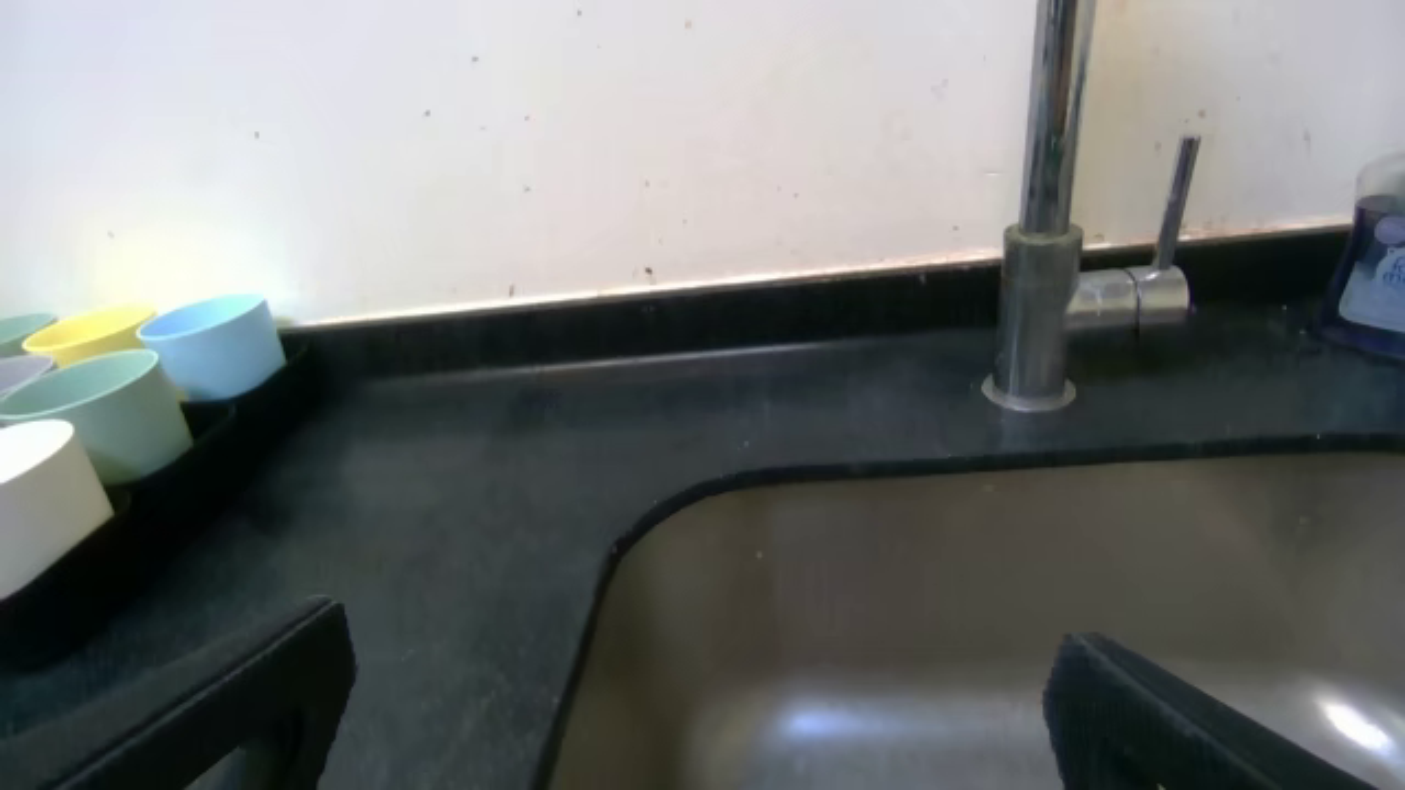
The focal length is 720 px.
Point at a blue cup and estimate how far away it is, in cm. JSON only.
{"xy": [211, 339], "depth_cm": 46.4}
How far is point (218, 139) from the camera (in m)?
0.492
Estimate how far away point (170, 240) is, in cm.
53.0
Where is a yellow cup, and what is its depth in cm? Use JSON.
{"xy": [84, 336], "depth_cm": 50.5}
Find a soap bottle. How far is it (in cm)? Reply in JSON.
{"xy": [1364, 308], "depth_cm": 41.2}
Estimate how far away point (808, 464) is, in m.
0.379
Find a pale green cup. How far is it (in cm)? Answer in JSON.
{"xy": [110, 393], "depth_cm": 38.8}
